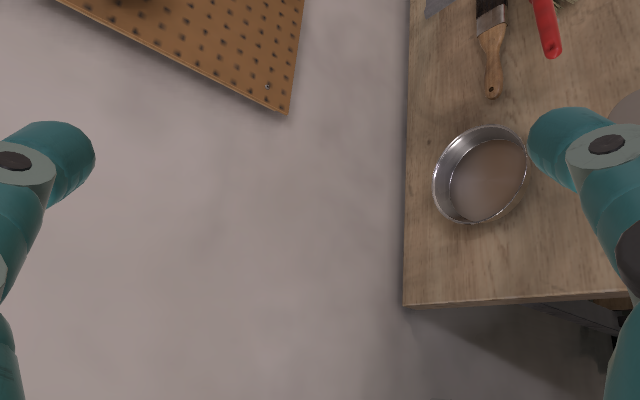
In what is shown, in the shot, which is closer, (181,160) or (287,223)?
(181,160)

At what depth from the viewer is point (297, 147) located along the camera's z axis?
2.127ft

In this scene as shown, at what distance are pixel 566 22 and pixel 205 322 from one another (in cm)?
63.6

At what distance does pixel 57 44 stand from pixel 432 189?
518mm

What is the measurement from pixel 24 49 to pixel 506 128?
1.904 ft

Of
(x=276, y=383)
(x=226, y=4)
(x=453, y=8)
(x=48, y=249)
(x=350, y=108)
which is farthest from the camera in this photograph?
(x=453, y=8)

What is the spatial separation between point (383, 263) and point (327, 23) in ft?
1.376

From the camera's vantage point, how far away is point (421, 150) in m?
0.777

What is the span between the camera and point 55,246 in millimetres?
422

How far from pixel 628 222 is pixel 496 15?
0.747m

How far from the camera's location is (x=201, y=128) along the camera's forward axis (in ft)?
1.816

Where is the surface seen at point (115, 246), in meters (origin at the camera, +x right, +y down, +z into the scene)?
(-0.212, 0.048, 0.456)

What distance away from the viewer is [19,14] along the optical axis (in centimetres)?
45.0

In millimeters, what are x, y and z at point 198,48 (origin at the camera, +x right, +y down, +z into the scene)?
(-152, -189, 550)

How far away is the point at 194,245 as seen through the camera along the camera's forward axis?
511mm

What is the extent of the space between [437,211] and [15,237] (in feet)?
2.209

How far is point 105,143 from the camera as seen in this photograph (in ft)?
1.556

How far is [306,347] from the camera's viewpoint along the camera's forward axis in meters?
0.577

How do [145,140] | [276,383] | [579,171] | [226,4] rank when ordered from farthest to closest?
1. [226,4]
2. [276,383]
3. [145,140]
4. [579,171]

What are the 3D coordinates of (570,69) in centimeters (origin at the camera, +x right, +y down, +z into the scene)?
(34.3, -17.9, 60.2)

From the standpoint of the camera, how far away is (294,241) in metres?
0.605

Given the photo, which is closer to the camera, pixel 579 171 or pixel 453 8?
pixel 579 171

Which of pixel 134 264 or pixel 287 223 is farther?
pixel 287 223
